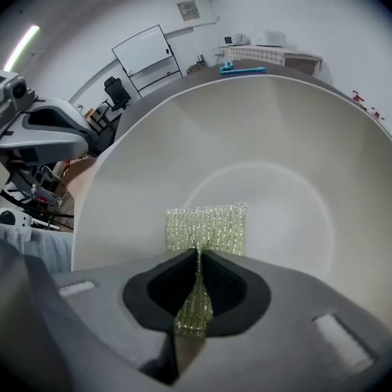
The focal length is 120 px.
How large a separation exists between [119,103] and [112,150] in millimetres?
3695

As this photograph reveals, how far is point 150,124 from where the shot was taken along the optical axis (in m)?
0.120

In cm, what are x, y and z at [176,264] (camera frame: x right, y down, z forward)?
(-1.3, 4.7, 7.3)

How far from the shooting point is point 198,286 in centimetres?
10.4

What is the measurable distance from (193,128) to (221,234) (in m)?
0.137

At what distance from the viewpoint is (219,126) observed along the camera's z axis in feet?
0.464

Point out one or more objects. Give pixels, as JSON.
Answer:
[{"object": "yellow-green mesh scrubber", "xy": [208, 228]}, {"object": "table", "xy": [179, 80]}, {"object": "pan", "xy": [333, 152]}]

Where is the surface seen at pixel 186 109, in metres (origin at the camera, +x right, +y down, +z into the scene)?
(-0.012, -0.109, 0.127)

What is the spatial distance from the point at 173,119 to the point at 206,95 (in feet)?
0.167

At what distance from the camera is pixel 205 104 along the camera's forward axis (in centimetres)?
12.4

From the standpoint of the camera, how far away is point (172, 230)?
124 mm

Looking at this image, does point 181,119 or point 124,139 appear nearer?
point 124,139

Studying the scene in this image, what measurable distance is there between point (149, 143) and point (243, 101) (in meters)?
0.134

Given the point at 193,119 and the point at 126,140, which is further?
the point at 193,119

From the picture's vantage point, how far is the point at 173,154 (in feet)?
0.483

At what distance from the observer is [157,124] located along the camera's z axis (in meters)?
0.124

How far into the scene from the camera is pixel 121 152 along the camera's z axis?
0.375 feet

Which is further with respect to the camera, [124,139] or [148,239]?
[148,239]
